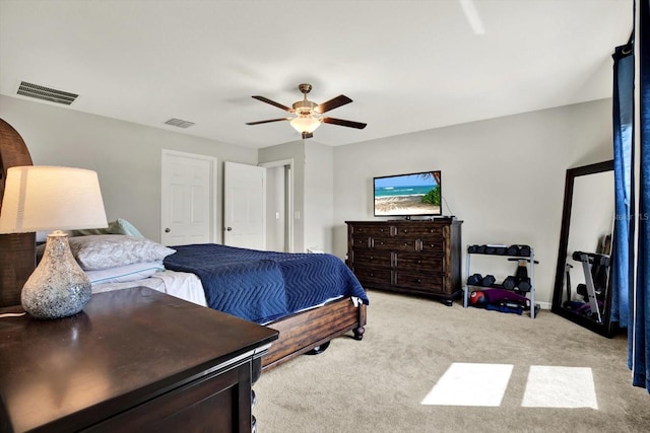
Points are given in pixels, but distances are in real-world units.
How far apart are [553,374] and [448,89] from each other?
8.53 feet

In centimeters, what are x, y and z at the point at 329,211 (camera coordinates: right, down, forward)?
(8, -9, 570)

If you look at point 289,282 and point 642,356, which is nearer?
point 642,356

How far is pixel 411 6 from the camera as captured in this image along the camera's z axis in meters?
2.01

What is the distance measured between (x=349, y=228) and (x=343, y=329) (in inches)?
91.7

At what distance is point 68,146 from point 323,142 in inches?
135

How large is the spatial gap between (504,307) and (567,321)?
1.91 ft

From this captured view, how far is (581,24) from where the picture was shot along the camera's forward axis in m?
2.20

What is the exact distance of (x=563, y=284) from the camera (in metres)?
3.66

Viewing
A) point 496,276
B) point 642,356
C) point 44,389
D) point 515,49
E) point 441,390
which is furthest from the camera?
point 496,276

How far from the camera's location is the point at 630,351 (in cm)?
180

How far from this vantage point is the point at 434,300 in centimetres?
421

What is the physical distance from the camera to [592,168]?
3387 mm

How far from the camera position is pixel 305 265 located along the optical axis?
247 cm

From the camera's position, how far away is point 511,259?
383 centimetres

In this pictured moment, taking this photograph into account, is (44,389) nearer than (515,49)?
Yes

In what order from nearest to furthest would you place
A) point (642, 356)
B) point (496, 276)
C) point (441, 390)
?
1. point (642, 356)
2. point (441, 390)
3. point (496, 276)

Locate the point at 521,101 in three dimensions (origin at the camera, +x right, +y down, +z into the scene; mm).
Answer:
(2181, -1274, 3629)

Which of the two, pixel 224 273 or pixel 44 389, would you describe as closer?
pixel 44 389

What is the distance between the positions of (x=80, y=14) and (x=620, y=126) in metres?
4.02

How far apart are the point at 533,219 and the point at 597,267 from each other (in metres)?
0.87

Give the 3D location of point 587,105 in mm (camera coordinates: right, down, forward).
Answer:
(2901, -1223, 3613)

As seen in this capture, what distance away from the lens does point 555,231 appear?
3.82m
